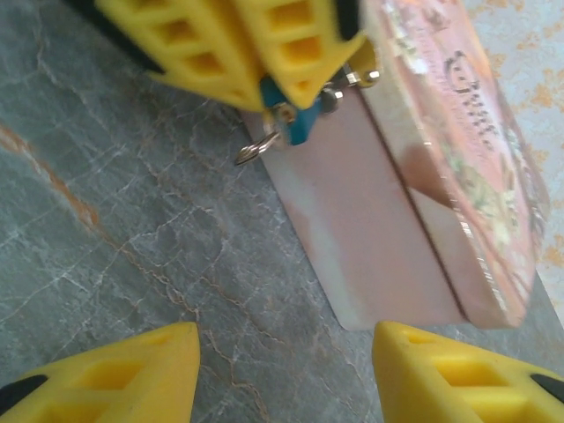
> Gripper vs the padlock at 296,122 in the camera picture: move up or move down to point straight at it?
Up
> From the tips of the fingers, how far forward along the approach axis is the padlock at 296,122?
~1.7 inches
